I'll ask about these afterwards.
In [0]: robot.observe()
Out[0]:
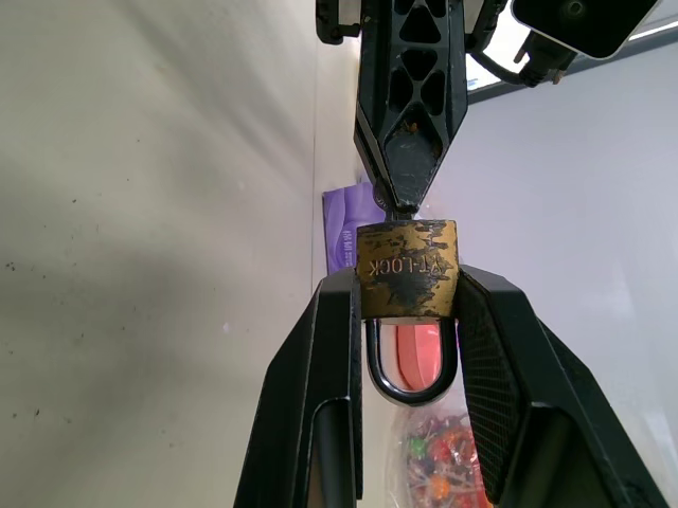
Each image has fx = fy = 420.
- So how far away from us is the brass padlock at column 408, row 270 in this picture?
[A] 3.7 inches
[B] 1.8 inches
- A
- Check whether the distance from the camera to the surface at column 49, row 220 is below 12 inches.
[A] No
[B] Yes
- B
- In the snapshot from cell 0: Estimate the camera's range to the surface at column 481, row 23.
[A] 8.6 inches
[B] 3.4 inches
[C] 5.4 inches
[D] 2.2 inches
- C
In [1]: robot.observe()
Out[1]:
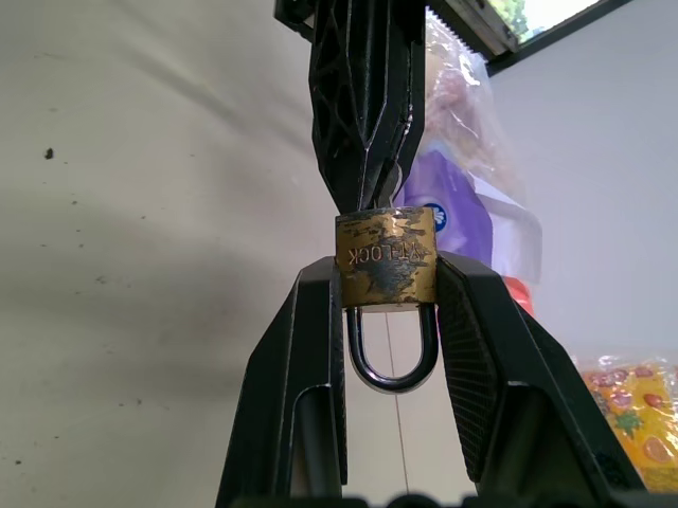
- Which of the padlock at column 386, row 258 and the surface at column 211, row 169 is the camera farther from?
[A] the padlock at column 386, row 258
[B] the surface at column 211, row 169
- B
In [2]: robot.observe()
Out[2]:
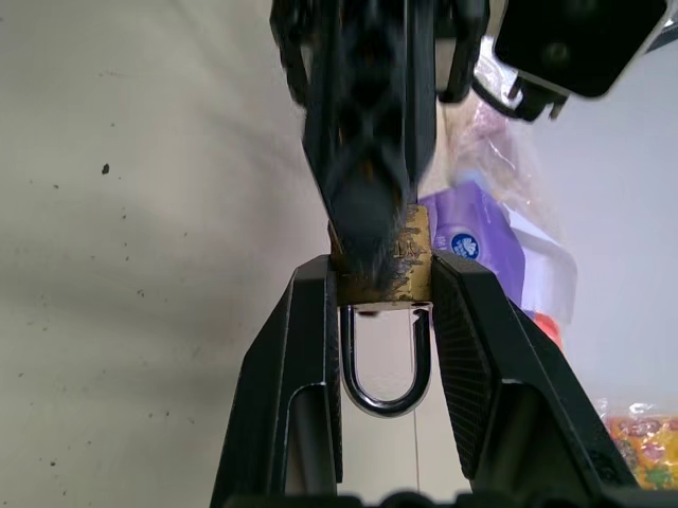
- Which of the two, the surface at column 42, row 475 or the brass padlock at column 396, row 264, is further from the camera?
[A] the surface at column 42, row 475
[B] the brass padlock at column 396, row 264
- A
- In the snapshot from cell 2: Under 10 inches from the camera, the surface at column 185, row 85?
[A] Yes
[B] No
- A
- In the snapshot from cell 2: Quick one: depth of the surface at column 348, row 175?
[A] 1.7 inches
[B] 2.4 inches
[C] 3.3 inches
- C
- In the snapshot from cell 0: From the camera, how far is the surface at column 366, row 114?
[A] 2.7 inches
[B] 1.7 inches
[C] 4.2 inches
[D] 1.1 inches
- C
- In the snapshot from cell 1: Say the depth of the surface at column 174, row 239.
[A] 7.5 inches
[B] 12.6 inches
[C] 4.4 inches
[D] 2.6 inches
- A
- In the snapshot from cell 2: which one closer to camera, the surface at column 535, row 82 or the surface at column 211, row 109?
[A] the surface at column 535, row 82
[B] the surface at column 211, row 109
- A
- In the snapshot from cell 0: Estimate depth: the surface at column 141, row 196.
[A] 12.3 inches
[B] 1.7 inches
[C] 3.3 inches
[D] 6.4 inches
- D
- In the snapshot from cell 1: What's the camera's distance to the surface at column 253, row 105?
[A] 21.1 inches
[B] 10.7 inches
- B
